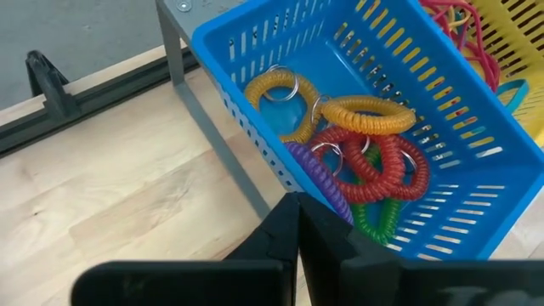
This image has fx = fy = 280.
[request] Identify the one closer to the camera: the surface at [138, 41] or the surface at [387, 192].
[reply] the surface at [387, 192]
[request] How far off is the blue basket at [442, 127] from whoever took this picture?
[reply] 0.155 m
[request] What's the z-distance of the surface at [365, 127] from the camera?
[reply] 0.144 m
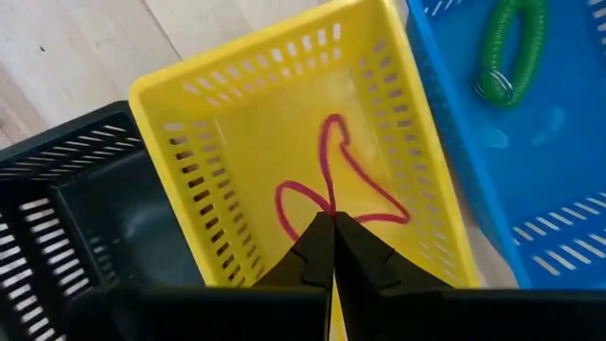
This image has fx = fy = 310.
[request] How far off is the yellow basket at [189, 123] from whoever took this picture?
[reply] 0.156 m
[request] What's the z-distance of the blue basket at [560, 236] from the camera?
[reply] 0.158 m
